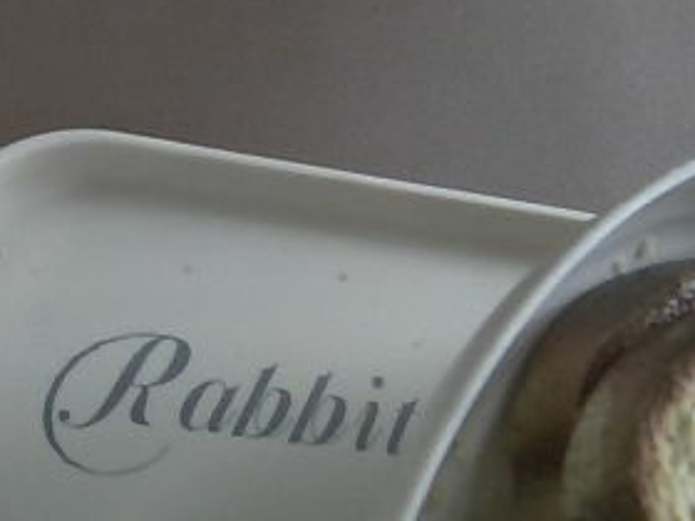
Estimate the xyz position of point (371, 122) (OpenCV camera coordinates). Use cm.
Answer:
(0.5, -3.0, 25.1)

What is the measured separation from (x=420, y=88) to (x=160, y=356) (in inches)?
3.36

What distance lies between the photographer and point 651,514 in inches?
5.91

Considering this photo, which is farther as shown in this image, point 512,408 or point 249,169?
point 249,169

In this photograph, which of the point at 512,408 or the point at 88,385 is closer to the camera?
the point at 512,408

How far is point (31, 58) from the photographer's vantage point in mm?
228

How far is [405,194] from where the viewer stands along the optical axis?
0.784ft

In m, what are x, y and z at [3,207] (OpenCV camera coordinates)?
(-0.065, -0.010, 0.214)

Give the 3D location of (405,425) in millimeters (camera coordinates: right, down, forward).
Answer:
(11, 33, 236)

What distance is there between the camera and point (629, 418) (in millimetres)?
157

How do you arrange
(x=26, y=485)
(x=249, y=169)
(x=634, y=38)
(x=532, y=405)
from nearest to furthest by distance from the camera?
(x=532, y=405) → (x=26, y=485) → (x=249, y=169) → (x=634, y=38)

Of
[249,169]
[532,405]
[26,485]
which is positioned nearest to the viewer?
[532,405]

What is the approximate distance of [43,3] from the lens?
0.232m

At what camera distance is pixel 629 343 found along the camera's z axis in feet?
0.548

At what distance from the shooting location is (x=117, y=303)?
22.1 cm

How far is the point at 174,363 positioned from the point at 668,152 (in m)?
0.129

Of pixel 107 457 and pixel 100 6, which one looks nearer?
pixel 107 457

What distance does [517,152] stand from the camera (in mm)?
262

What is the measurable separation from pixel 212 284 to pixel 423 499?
0.081 metres

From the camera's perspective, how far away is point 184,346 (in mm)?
224

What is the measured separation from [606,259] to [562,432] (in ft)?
0.111

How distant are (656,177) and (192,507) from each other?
0.133 metres

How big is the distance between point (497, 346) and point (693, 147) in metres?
0.131
